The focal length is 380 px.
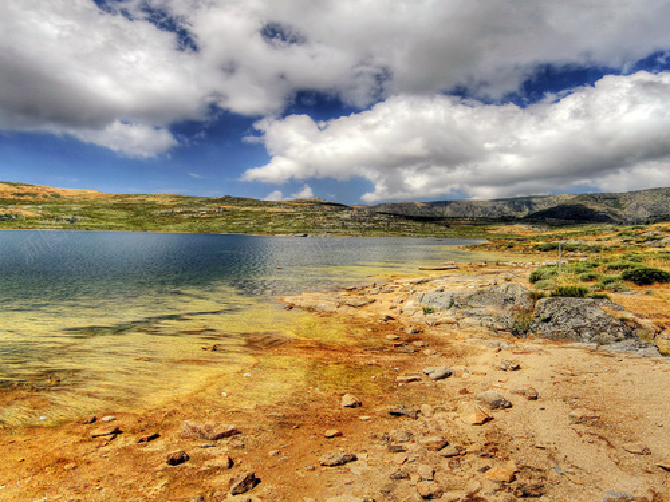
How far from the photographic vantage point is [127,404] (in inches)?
398

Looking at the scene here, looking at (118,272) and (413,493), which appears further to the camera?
(118,272)

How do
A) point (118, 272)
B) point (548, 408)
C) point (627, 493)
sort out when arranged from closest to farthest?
1. point (627, 493)
2. point (548, 408)
3. point (118, 272)

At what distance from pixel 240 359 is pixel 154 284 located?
74.4 feet

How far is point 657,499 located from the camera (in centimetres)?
523

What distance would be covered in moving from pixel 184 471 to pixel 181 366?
22.6 ft

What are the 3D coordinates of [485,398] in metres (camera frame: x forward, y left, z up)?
(9.39, -3.77, -3.68)

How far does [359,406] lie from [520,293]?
44.0ft

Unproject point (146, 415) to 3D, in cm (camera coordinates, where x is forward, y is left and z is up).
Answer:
(943, 452, -400)

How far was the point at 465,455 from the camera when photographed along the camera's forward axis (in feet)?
23.1

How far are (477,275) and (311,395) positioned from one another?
33.5 meters

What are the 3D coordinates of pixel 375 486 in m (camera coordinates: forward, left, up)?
(6.24, -0.68, -3.87)

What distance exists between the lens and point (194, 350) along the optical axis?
15269 mm

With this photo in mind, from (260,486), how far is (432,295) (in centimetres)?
1811

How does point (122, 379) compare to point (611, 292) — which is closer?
point (122, 379)

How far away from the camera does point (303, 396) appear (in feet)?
34.9

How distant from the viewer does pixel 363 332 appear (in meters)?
18.5

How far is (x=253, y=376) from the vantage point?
40.1 ft

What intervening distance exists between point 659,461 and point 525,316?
12025 millimetres

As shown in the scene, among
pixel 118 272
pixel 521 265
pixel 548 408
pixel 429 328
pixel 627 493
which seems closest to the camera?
pixel 627 493

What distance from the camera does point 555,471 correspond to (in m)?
6.24

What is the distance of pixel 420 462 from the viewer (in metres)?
6.90
